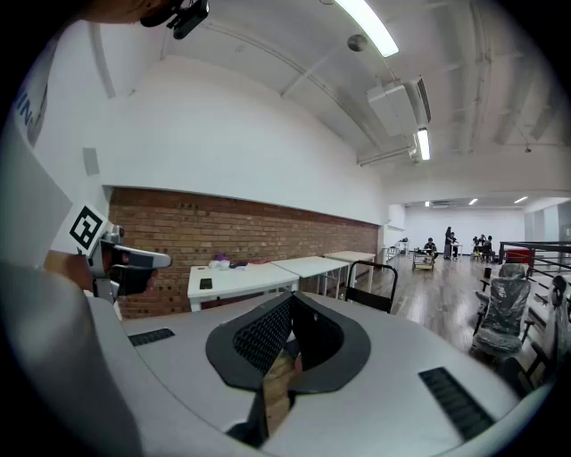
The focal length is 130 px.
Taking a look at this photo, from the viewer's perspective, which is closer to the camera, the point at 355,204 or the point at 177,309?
the point at 177,309

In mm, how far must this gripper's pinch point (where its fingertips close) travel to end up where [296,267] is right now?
1322

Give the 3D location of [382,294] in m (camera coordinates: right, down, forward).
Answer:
(1.667, 1.253, 2.051)

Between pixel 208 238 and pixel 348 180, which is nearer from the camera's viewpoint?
pixel 208 238

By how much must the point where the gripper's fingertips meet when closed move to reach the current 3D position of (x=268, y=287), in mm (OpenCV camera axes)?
(-159, 387, 810)

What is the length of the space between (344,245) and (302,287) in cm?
125.2

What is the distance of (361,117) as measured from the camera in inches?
75.86

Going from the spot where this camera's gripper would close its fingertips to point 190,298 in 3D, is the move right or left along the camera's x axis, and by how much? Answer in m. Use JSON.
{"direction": "left", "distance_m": 0.573}

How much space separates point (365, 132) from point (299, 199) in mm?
2078

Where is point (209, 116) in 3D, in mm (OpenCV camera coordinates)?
(-824, -1105, 986)

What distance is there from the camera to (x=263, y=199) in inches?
54.72

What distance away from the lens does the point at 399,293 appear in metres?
2.02

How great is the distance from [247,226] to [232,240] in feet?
0.73

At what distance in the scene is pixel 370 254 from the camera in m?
2.19

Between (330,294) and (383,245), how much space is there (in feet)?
8.84

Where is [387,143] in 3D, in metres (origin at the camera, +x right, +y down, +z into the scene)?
(2.241, -1.967, 2.445)

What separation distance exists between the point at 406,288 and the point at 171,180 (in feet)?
13.06

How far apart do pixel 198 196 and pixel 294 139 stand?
139.4 cm

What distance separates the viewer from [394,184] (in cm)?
345.0

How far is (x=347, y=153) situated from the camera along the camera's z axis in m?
2.48

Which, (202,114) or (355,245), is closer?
(202,114)

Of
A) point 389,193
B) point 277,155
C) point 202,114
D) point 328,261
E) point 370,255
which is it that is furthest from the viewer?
point 389,193

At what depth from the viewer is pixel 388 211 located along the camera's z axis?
3.65 m

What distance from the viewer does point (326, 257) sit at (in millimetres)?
2101

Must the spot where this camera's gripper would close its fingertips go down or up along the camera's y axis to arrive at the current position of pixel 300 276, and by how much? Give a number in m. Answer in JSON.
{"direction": "down", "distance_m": 0.372}

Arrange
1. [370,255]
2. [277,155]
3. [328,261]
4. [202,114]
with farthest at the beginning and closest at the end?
[370,255]
[328,261]
[277,155]
[202,114]

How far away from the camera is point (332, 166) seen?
2134 millimetres
